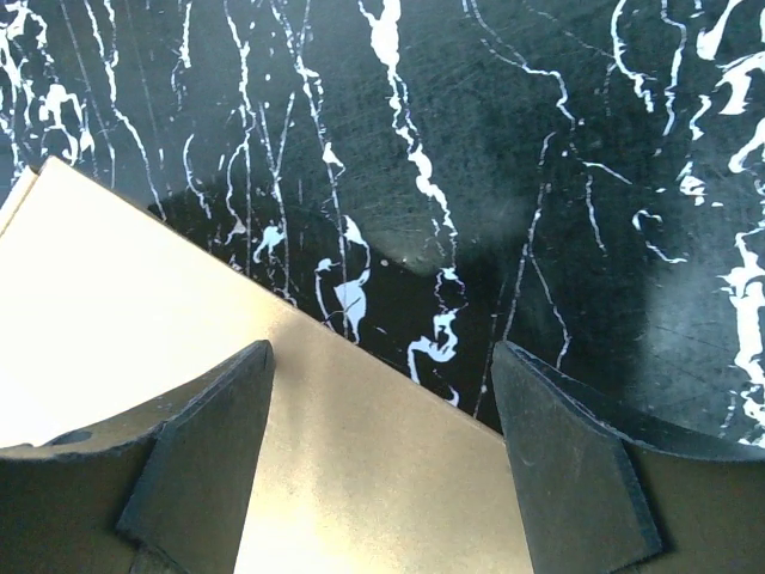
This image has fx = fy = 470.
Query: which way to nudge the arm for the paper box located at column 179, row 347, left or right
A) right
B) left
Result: B)
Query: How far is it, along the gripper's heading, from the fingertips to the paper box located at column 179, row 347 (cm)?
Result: 0.8 cm.
